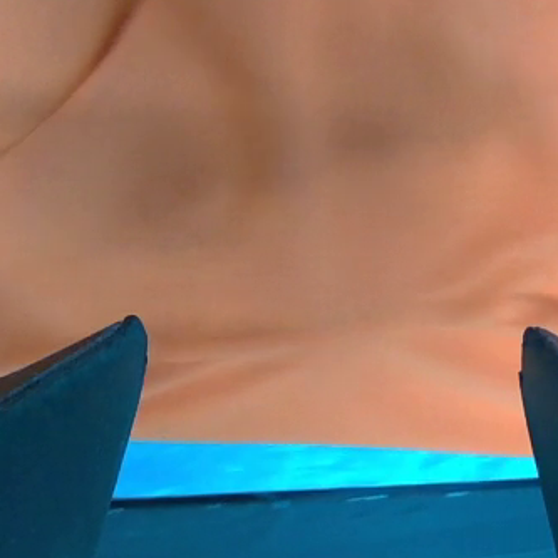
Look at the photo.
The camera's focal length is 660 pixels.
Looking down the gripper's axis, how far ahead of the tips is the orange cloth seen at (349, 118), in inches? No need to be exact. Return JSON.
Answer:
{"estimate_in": 3}
